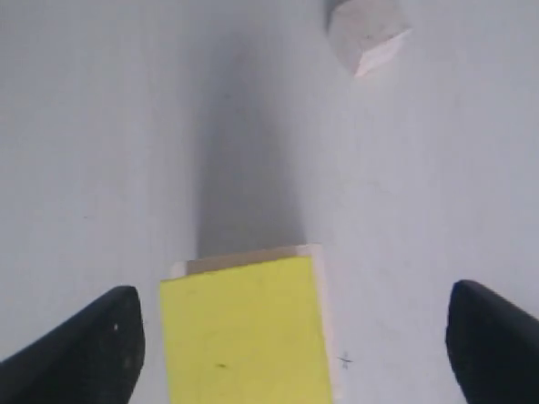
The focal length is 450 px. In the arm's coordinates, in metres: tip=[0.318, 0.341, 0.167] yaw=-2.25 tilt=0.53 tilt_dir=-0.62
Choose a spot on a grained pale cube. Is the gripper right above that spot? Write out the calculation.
Grained pale cube: at (369, 27)
Going straight down, the gripper lands at: (295, 302)
Offset right in the picture ≈ 0.048 m
Offset up in the picture ≈ 0.180 m
Picture right, in the arm's axes = (cos(yaw), sin(yaw)) = (cos(-2.25), sin(-2.25)) = (-0.628, -0.778)
Picture up, in the arm's axes = (-sin(yaw), cos(yaw)) = (0.778, -0.628)
Move = offset right × picture right + offset up × picture up = 0.048 × (-0.628, -0.778) + 0.180 × (0.778, -0.628) = (0.110, -0.150) m
Target = tip + move = (0.318, 0.341) + (0.110, -0.150) = (0.428, 0.191) m
Length of the move = √(0.110² + (-0.150)²) = 0.186 m
Lined up (within 0.02 m)? 0.186 ≥ 0.02, so no
